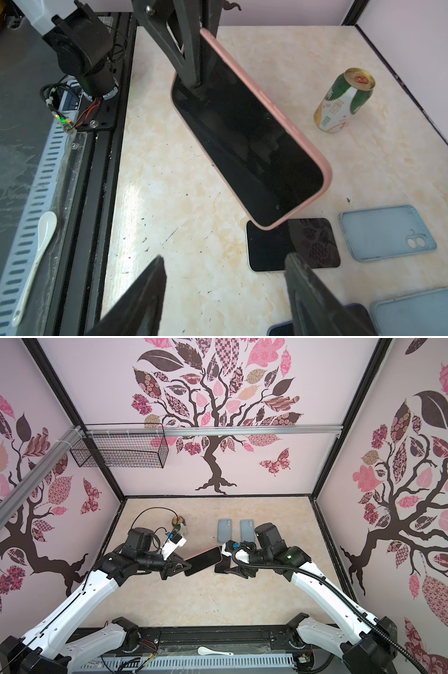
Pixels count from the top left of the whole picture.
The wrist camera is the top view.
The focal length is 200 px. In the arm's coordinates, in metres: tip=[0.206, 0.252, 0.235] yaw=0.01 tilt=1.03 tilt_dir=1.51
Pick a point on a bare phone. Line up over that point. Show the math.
Bare phone: at (267, 248)
Going straight down, the gripper lands at: (208, 280)
Gap right in the image ~ 0.089 m
Gap up in the image ~ 0.040 m
Image right, in the arm's axes = (cos(yaw), sin(yaw)) = (cos(0.01), sin(0.01)) = (1.000, 0.010)
Image up, in the arm's axes = (-sin(yaw), cos(yaw)) = (-0.010, 1.000)
Move = gap right * image right + gap up * image up = 0.089 * (1.000, 0.010) + 0.040 * (-0.010, 1.000) = (0.089, 0.041) m
Target = tip + move = (0.206, 0.252) + (0.089, 0.041) = (0.295, 0.293) m
Distance to move = sqrt(0.089**2 + 0.041**2) = 0.098 m
Lined up to begin with (within 0.02 m)? 0.098 >= 0.02, so no
